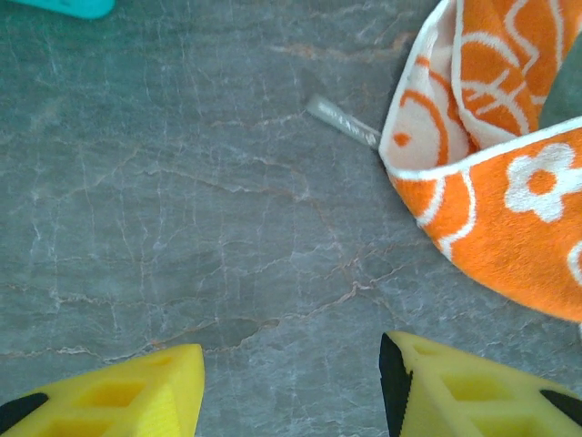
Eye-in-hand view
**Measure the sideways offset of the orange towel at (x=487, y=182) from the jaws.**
Right: 5 inches

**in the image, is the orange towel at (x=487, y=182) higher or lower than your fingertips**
Higher

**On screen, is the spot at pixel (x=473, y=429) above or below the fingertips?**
Below

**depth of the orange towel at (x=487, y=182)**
About 9 inches

